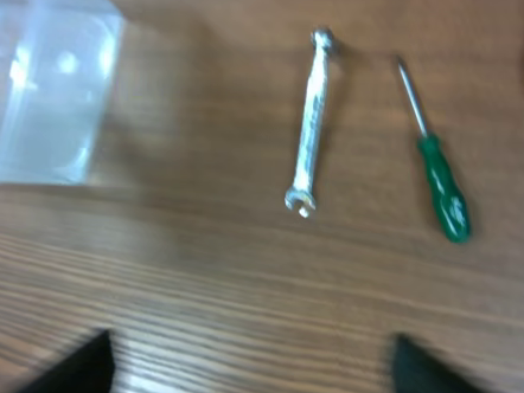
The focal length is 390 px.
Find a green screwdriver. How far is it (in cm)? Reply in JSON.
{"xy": [449, 204], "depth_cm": 24.5}
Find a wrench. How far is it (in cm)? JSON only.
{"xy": [299, 197], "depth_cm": 28.4}
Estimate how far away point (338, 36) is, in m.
0.288
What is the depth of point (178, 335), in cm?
31.1
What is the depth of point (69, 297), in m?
0.344
